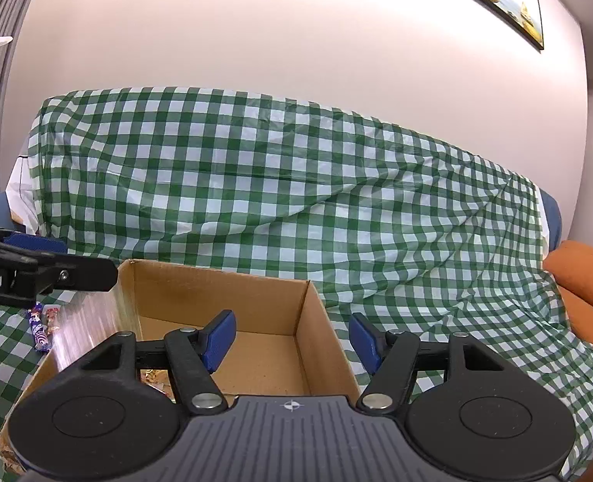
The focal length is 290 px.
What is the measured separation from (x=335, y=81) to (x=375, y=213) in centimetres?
40.8

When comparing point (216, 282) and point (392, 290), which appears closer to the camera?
point (216, 282)

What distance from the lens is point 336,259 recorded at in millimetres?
658

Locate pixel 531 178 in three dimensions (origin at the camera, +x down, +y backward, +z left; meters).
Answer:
(-0.299, -0.984, -1.081)

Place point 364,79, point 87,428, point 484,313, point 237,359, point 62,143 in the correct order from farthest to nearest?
point 364,79, point 484,313, point 62,143, point 237,359, point 87,428

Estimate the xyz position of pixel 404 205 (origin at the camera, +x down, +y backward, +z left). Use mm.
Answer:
(-95, -721, -284)

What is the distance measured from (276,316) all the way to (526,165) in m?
1.27

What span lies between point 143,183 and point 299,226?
0.38 metres

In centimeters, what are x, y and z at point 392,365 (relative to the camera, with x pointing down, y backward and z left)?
(3.4, -7.1, -2.6)

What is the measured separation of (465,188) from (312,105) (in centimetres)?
52.2

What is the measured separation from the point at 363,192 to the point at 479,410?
0.68 meters

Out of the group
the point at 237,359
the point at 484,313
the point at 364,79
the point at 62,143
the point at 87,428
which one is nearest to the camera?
the point at 87,428

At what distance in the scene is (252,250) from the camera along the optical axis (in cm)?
64.8

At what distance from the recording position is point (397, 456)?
39mm

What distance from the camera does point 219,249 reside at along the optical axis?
0.64 meters

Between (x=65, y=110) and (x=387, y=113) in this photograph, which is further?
(x=387, y=113)

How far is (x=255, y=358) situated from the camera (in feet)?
1.29

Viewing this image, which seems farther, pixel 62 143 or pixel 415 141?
pixel 415 141

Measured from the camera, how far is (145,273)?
39.0 centimetres

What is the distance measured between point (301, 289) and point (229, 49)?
2.283 ft

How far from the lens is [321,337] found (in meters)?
0.34

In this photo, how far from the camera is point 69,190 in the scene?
0.53 m

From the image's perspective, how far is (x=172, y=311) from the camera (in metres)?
0.42
